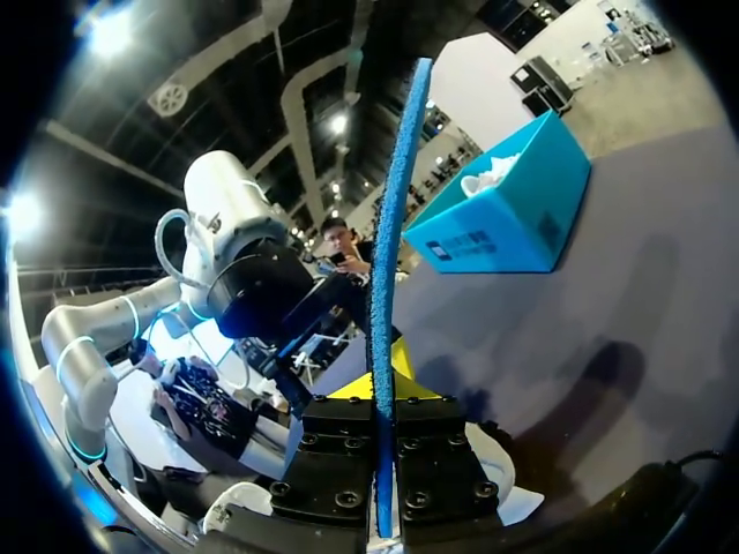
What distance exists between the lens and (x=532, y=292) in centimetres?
28.6

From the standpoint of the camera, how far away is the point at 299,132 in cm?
537.4

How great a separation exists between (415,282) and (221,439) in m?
1.46

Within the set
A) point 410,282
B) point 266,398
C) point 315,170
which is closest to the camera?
point 410,282

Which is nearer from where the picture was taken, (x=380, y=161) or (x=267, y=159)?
(x=267, y=159)

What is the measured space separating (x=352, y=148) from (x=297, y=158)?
1887mm

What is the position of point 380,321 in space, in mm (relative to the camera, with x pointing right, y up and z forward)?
(-2, -12, 79)

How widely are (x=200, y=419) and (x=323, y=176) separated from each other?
7.62 m

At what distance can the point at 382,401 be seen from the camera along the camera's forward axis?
8.2 cm

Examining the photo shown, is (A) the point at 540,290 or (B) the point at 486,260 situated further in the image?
(B) the point at 486,260

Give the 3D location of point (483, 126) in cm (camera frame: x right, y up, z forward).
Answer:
(229.0, 369.7, 450.2)

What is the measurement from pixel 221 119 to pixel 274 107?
1.36 m

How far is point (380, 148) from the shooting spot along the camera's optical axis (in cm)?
685.9

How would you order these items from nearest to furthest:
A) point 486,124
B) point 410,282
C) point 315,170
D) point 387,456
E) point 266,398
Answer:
point 387,456 < point 410,282 < point 266,398 < point 486,124 < point 315,170

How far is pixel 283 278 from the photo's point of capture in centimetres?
17.0

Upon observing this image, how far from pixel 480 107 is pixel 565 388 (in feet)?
19.81

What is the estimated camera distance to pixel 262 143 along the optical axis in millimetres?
4809

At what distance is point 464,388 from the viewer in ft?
0.88

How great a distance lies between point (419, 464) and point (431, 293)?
52.9cm

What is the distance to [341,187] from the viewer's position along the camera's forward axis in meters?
7.27

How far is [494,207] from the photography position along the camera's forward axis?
0.893 ft

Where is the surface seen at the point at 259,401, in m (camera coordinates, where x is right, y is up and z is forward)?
(-1.962, -1.822, 3.092)

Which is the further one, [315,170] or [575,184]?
[315,170]
